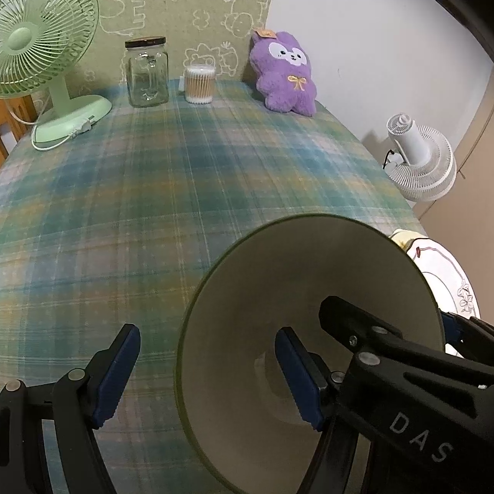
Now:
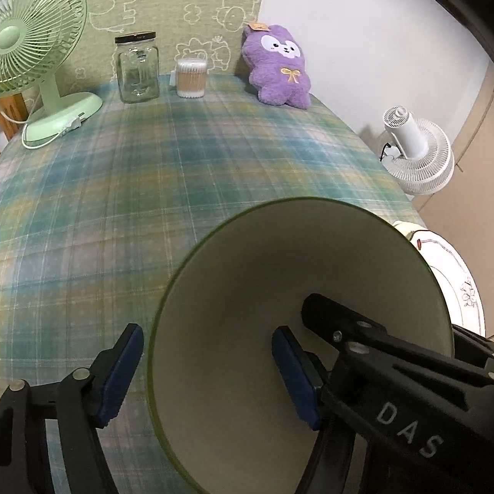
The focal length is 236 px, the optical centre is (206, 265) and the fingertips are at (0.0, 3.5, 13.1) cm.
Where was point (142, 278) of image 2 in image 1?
[155, 280]
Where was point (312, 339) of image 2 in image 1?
[316, 340]
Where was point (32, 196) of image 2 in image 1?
[44, 197]
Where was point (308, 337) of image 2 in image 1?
[315, 338]
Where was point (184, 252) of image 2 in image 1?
[195, 256]
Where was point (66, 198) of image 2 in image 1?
[78, 201]
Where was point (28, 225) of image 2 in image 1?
[40, 227]
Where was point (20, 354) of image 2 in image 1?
[32, 353]
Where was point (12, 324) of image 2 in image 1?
[25, 323]
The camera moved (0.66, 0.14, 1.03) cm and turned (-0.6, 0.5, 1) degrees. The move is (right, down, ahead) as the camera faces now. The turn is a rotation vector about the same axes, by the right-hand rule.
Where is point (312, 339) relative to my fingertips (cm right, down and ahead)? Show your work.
Match in image 1: (316, 340)
Lens distortion: too large to triangulate
Depth by eye ≈ 12.0 cm
Right of the camera ≈ 6.1 cm
Down from the camera ≈ 4.2 cm
From the fingertips = (right, down, depth) − fingertips = (6.1, 4.2, 12.0) − (0.0, 3.5, 13.1) = (6.1, 0.7, -1.1) cm
Between the fingers? no
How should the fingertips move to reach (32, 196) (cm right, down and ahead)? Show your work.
Match in image 1: (44, 197)
Lens distortion: too large to triangulate
Depth by eye ≈ 22.0 cm
Right of the camera ≈ -21.1 cm
Down from the camera ≈ -8.5 cm
From the fingertips = (right, down, depth) − fingertips = (-21.1, -8.5, 22.0) − (0.0, 3.5, 13.1) = (-21.1, -12.0, 8.9) cm
Between the fingers? no
